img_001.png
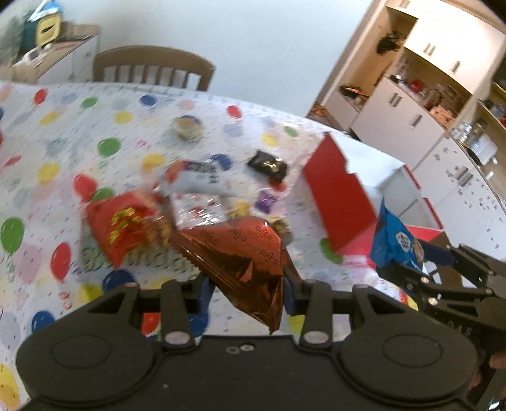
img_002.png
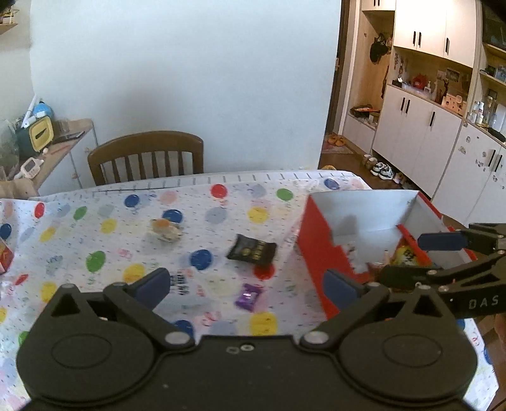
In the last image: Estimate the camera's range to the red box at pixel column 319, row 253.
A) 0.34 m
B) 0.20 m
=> A
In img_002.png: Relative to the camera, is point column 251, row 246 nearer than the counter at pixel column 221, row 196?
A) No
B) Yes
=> B
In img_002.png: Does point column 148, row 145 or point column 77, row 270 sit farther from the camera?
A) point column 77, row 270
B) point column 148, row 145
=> B
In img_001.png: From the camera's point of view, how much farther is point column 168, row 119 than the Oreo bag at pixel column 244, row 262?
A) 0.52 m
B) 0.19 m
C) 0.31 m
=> C
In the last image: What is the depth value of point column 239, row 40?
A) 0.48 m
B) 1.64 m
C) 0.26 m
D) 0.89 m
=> D
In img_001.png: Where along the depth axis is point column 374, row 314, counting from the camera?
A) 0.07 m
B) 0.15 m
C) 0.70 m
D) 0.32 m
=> A
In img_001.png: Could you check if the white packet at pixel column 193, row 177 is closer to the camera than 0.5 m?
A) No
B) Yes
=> B
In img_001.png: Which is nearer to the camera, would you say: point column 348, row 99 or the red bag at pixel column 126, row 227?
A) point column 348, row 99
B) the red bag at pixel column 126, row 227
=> B
